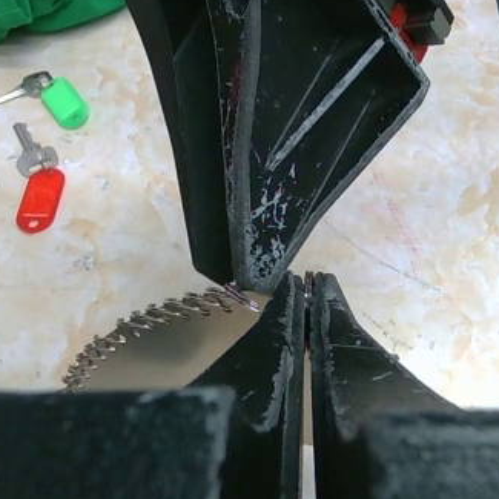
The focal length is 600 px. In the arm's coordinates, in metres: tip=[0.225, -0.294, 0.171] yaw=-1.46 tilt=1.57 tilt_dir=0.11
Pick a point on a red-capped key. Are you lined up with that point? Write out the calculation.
Red-capped key: at (42, 195)
Spot straight below the gripper: (326, 479)
Error right in the image ≈ -0.170 m
Error up in the image ≈ 0.160 m
Image right, in the arm's axes = (cos(yaw), sin(yaw)) = (cos(-1.46), sin(-1.46)) = (0.111, -0.994)
Image up, in the arm's axes = (-sin(yaw), cos(yaw)) = (0.994, 0.111)
Move = error right · image right + error up · image up = -0.170 · (0.111, -0.994) + 0.160 · (0.994, 0.111) = (0.140, 0.187) m
Target = tip + move = (0.225, -0.294) + (0.140, 0.187) = (0.365, -0.107) m
Length of the move = √(0.140² + 0.187²) = 0.234 m
Lined up (within 0.02 m)? 0.234 ≥ 0.02, so no
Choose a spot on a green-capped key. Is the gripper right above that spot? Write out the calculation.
Green-capped key: at (62, 100)
Spot straight below the gripper: (326, 479)
Error right in the image ≈ -0.177 m
Error up in the image ≈ 0.241 m
Image right, in the arm's axes = (cos(yaw), sin(yaw)) = (cos(-1.46), sin(-1.46)) = (0.111, -0.994)
Image up, in the arm's axes = (-sin(yaw), cos(yaw)) = (0.994, 0.111)
Move = error right · image right + error up · image up = -0.177 · (0.111, -0.994) + 0.241 · (0.994, 0.111) = (0.220, 0.203) m
Target = tip + move = (0.225, -0.294) + (0.220, 0.203) = (0.445, -0.091) m
Length of the move = √(0.220² + 0.203²) = 0.299 m
Lined up (within 0.02 m)? 0.299 ≥ 0.02, so no
